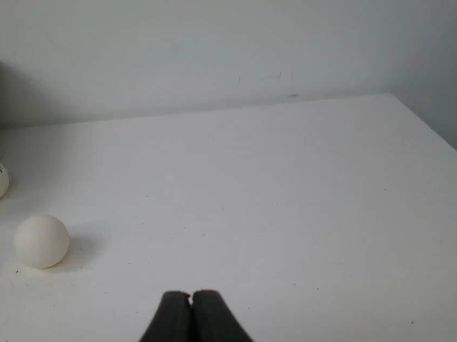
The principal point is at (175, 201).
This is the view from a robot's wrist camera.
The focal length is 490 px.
Give three numbers, x, y, z, in cm: the position of the plain ball relative to the camera, with axes x right, y down, z forward. -> (-9.4, 2.8, 34.4)
